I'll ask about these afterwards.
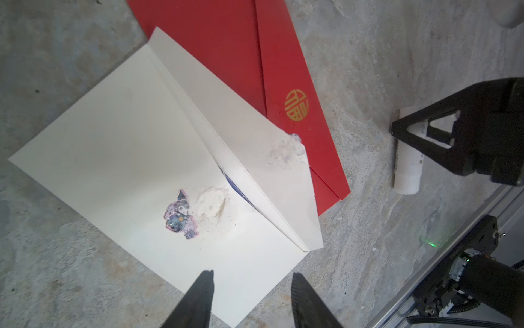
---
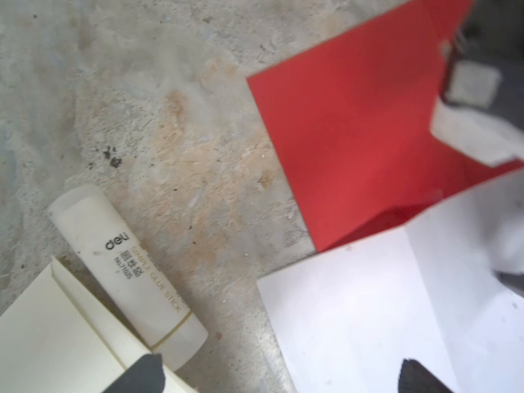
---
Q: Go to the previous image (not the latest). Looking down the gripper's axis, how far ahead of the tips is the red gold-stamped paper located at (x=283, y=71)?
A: 11.8cm
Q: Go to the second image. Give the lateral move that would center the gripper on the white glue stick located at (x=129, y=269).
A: 7.3cm left
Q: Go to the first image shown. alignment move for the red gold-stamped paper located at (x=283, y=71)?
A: 2.9cm right / 9.1cm up
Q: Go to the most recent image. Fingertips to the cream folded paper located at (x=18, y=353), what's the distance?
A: 16.3cm
